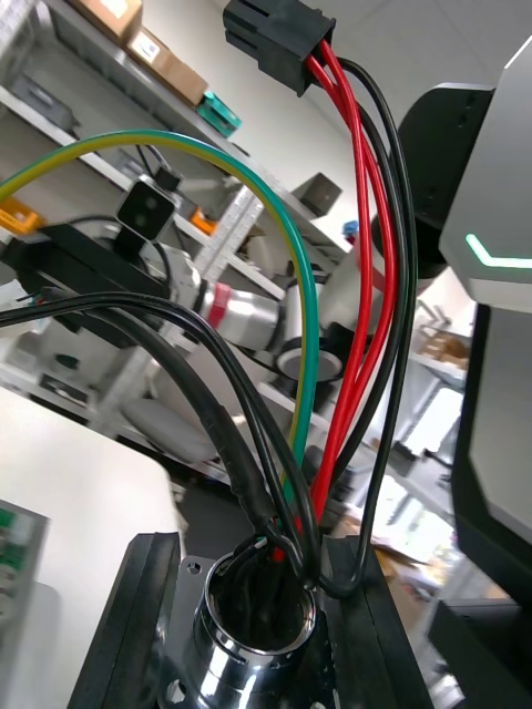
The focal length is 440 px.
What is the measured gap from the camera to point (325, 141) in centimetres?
331.7

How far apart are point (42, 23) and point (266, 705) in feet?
10.843

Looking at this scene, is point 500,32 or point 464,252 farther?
point 500,32

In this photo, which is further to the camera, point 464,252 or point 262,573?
point 464,252

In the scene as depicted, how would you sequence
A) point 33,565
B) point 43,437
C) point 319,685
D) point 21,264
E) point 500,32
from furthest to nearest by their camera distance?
point 500,32
point 43,437
point 21,264
point 33,565
point 319,685

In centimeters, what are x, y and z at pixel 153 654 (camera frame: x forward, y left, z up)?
(7.8, 2.0, -5.5)

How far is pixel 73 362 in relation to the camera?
9.513 feet

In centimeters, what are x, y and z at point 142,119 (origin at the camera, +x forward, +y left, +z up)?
(289.8, 80.5, 157.4)

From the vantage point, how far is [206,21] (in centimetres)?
286.6

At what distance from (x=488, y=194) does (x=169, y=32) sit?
131.36 inches

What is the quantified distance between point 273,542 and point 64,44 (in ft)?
11.351

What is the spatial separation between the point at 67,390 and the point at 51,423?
2.136 meters

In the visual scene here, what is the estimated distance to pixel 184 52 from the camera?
9.318 ft

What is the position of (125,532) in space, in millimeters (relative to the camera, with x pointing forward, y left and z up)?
(664, 209, -276)

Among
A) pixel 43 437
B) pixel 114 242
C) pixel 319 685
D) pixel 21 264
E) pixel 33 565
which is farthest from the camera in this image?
pixel 43 437

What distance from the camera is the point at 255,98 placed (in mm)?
3067

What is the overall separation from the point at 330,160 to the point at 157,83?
140.2cm

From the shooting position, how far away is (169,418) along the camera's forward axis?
229.9 centimetres

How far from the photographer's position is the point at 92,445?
86.8 centimetres

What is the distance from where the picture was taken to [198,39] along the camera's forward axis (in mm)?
2865

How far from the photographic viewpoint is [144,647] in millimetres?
77

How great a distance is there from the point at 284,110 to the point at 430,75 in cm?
100.3

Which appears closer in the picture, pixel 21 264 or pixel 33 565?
pixel 33 565
